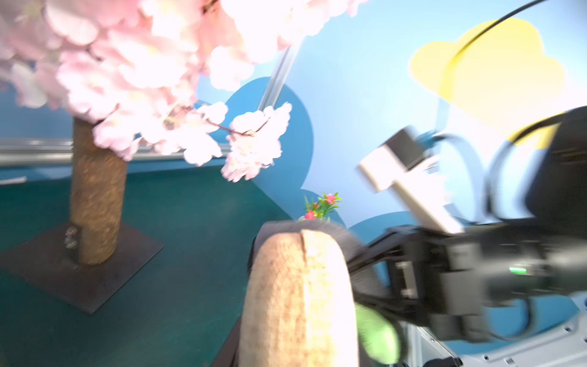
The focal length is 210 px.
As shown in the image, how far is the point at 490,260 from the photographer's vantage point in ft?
0.488

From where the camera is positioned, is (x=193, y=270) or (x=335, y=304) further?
(x=193, y=270)

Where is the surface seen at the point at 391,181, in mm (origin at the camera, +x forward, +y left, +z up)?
(171, -85, 13)

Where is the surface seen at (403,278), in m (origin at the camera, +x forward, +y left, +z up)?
(0.161, -0.089, -0.058)

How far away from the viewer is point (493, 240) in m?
0.154

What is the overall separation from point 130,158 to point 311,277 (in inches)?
8.44

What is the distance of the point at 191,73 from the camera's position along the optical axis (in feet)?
0.544

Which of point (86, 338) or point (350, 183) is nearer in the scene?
point (86, 338)

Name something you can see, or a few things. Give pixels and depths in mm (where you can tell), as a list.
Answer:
- cloth (349, 251)
- case (298, 301): 61 mm

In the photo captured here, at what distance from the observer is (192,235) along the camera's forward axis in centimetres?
43.9

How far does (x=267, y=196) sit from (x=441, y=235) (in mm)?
581

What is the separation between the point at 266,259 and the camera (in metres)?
0.073

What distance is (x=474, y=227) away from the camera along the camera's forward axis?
16.8 centimetres

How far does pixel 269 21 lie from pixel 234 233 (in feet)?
1.376

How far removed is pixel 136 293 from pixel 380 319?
343 millimetres

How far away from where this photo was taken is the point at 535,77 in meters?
0.432

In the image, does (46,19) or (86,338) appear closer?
(46,19)

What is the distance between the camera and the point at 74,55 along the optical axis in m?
0.128
